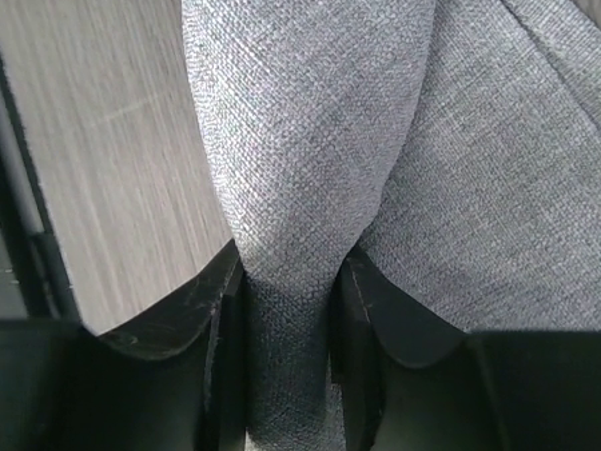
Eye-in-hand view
Is pixel (413, 82) less than 50 mm from the camera? Return JSON.
Answer: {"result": false}
Is pixel (178, 336) less than 190 mm from the camera? Return JSON.
Answer: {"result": true}
Is pixel (207, 242) less than 300 mm from the camera? Return JSON.
Answer: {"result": true}
Is pixel (433, 284) less than 300 mm from the camera? Return JSON.
Answer: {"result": true}
